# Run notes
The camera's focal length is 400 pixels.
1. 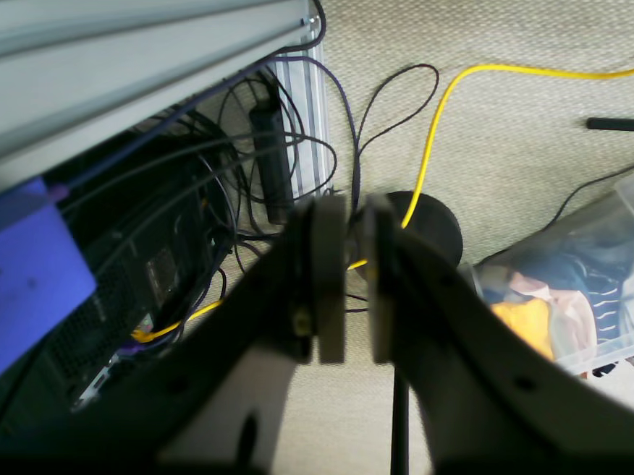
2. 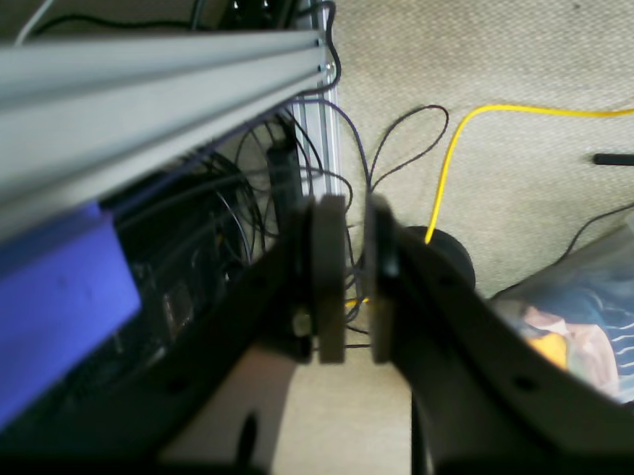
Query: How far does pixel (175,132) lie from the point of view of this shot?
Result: 233 millimetres
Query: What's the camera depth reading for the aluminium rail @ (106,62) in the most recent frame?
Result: 184 millimetres
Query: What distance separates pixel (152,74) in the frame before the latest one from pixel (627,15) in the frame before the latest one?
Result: 576 millimetres
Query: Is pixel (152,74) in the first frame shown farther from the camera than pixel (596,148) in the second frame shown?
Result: nope
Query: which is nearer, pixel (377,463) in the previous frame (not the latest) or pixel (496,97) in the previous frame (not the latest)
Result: pixel (496,97) in the previous frame (not the latest)
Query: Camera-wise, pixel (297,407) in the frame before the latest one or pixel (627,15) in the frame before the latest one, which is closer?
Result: pixel (627,15) in the frame before the latest one
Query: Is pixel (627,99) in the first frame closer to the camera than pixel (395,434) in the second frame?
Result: yep
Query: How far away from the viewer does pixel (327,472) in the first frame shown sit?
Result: 1336 millimetres
